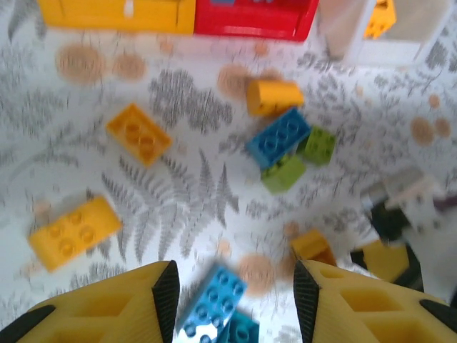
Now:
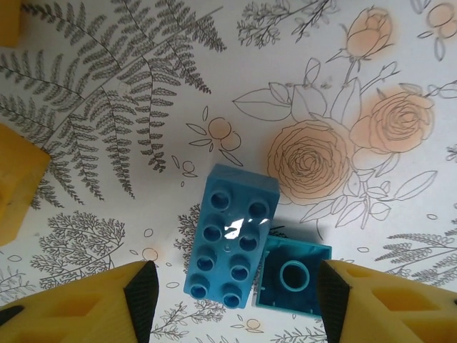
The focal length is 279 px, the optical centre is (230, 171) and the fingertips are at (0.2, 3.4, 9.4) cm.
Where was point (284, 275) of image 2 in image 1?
[236, 335]
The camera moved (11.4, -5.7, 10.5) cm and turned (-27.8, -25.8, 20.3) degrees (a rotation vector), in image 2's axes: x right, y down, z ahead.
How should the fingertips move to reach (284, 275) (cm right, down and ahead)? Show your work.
In image 1: (236, 335)
Lens distortion: small
With the camera's turn undone = (236, 335) rotated by (27.8, 25.8, -20.3) degrees = (397, 161)
Shift in y = 161 − 275 = -114 px
Pixels from centre = 161 − 171 = -10 px
Depth = (focal length × move down − pixels from centre × move ahead) / shift = (279 × (-5.7) − (-10) × 10.5) / (-114) = (-1590.3 − (-105)) / (-114) = -1485.3 / (-114) = 13.0 cm
Right of the camera = (x − centre x) × depth / focal length = (284 − 230) × 13.0 / 279 = 2.5 cm
Down from the camera = (y − centre y) × depth / focal length = (275 − 171) × 13.0 / 279 = 4.8 cm
Offset = (right, down, depth) − fingertips = (2.5, 4.8, 13.0) − (0.2, 3.4, 9.4) = (2.3, 1.4, 3.6) cm
If I closed now, would that point be between the fingertips? no
